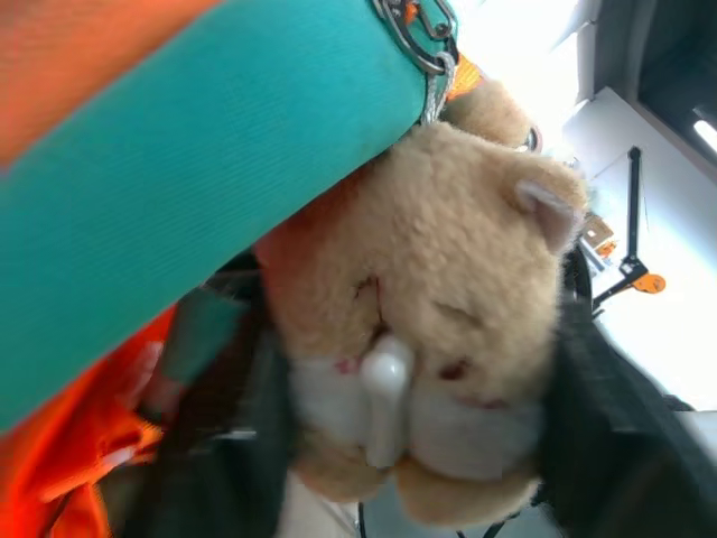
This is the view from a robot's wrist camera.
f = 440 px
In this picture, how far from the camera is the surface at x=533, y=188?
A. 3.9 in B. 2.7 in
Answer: B
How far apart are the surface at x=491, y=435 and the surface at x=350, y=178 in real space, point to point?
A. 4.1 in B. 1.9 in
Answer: B
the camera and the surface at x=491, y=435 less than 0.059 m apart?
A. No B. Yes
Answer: A
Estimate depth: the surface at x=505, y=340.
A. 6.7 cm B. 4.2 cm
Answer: A
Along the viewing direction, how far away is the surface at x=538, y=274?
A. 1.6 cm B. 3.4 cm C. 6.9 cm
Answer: C
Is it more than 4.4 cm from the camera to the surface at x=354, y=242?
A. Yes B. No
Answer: A
